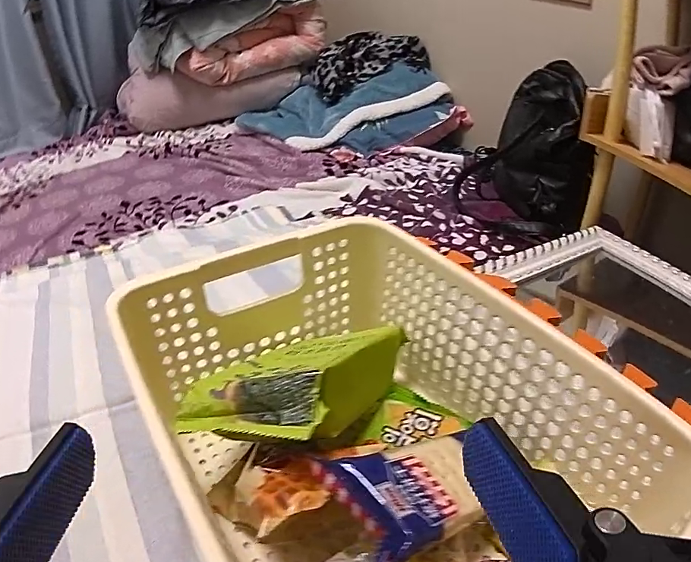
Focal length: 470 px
Judging by depth only, is the green seaweed pack located at x=304, y=392 nearer to the viewer than the point at x=482, y=307? Yes
distance camera the point at x=512, y=1 36.8 in
How far does the point at x=86, y=148 lie from the point of view of this shot? 46.6 in
